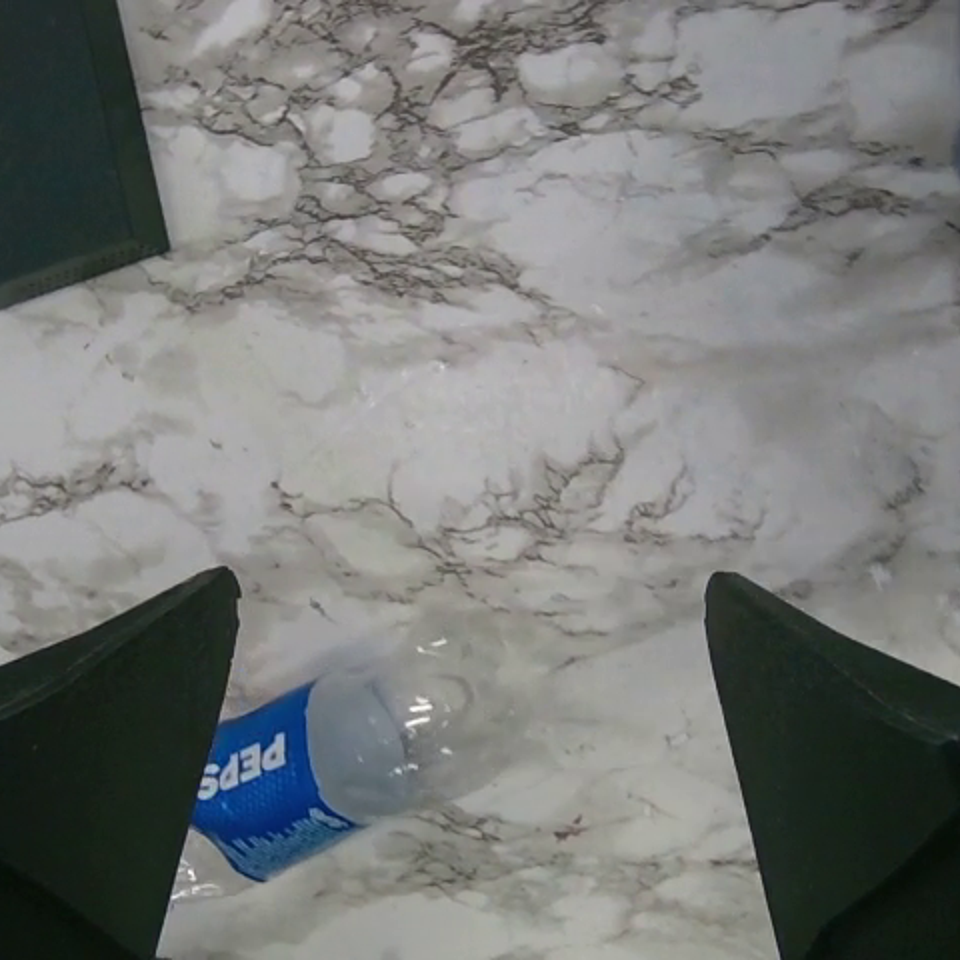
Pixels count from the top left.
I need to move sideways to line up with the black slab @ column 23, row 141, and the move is 20 centimetres to the left.
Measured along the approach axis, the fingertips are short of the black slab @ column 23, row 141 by 24 centimetres.
